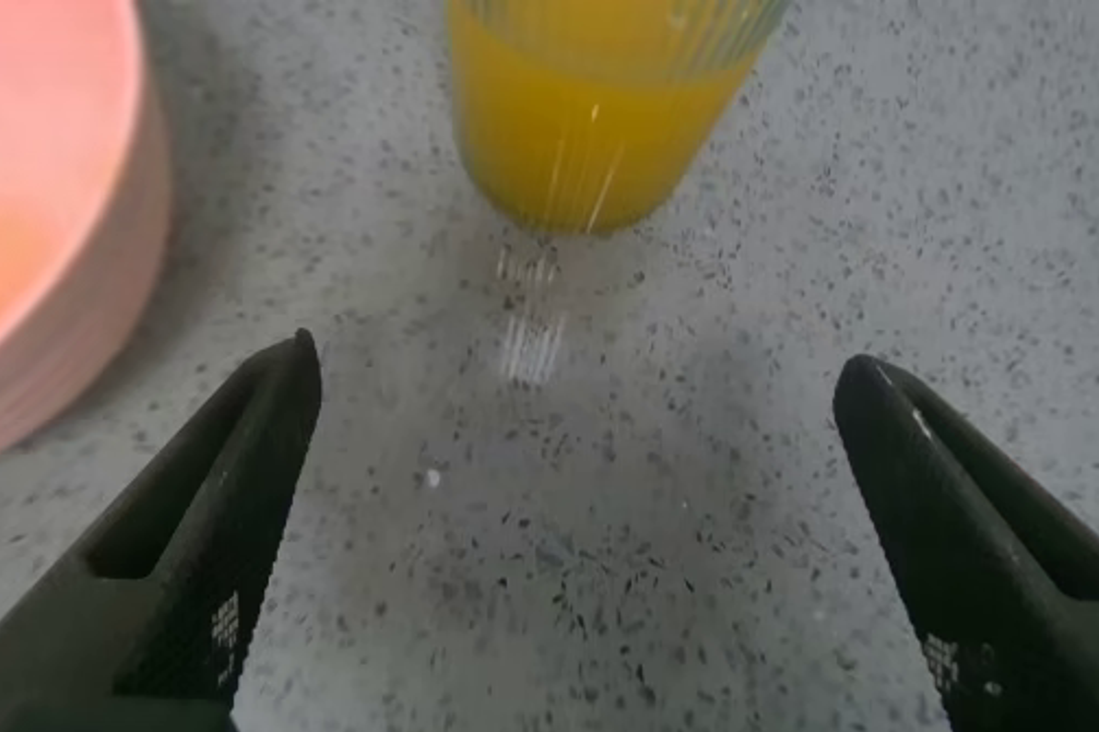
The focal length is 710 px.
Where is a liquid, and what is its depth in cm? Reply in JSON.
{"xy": [597, 79], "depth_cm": 14.5}
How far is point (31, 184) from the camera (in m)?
0.184
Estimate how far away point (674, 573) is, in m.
0.178
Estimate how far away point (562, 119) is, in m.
0.158
